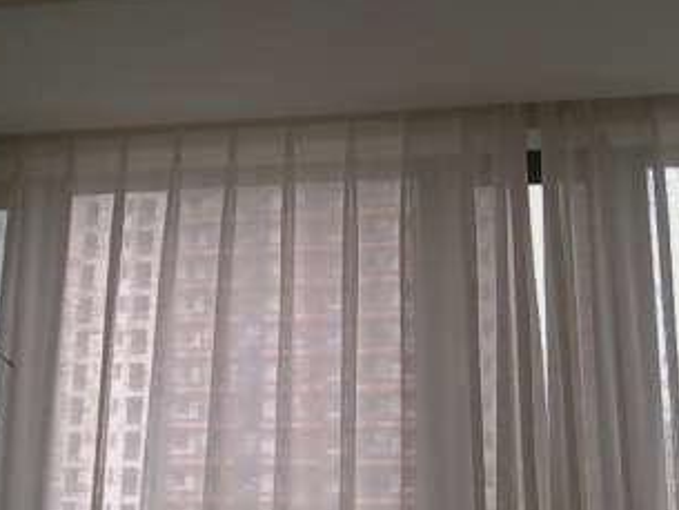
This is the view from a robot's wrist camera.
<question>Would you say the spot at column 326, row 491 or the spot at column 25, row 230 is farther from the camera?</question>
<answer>spot at column 25, row 230</answer>
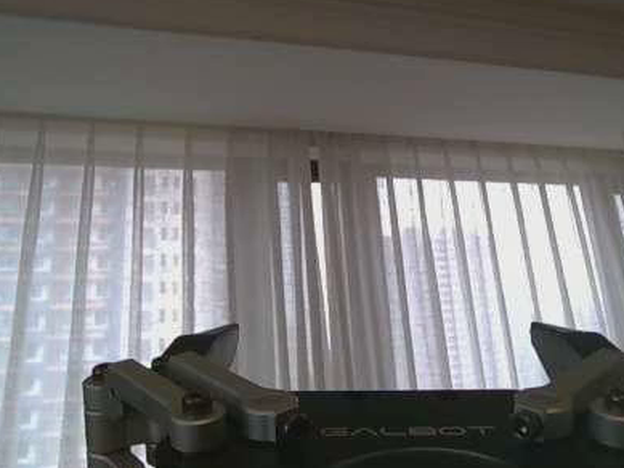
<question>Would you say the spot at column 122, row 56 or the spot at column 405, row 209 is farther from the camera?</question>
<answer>spot at column 405, row 209</answer>
